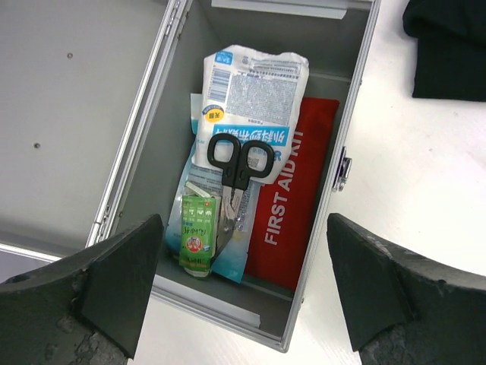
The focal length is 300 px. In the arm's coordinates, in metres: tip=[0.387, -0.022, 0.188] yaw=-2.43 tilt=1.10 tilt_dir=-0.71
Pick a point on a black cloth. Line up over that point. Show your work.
Black cloth: at (448, 26)
Where the gripper would land: (285, 229)
Gap right in the picture: about 0.161 m
Gap up in the picture: about 0.185 m
Picture right, in the arm's axes = (cos(yaw), sin(yaw)) = (cos(-2.43), sin(-2.43)) = (-0.757, -0.653)
Picture up, in the arm's axes = (-sin(yaw), cos(yaw)) = (0.653, -0.757)
Move = gap right * picture right + gap up * picture up = 0.161 * (-0.757, -0.653) + 0.185 * (0.653, -0.757) = (-0.001, -0.245) m
New position = tip + move = (0.387, -0.022) + (-0.001, -0.245) = (0.386, -0.267) m
Distance to move = sqrt((-0.001)^2 + (-0.245)^2) = 0.245 m
Already lined up (within 0.02 m)? 0.245 >= 0.02, so no
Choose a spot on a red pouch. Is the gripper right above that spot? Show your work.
Red pouch: at (281, 232)
Where the gripper would land: (285, 229)
Gap right in the picture: about -0.004 m
Gap up in the picture: about -0.003 m
Picture right, in the arm's axes = (cos(yaw), sin(yaw)) = (cos(-2.43), sin(-2.43)) = (-0.757, -0.653)
Picture up, in the arm's axes = (-sin(yaw), cos(yaw)) = (0.653, -0.757)
Move = gap right * picture right + gap up * picture up = -0.004 * (-0.757, -0.653) + (-0.003) * (0.653, -0.757) = (0.001, 0.005) m
New position = tip + move = (0.387, -0.022) + (0.001, 0.005) = (0.388, -0.017) m
Distance to move = sqrt(0.001^2 + 0.005^2) = 0.005 m
Lined up (within 0.02 m)? 0.005 < 0.02, so yes
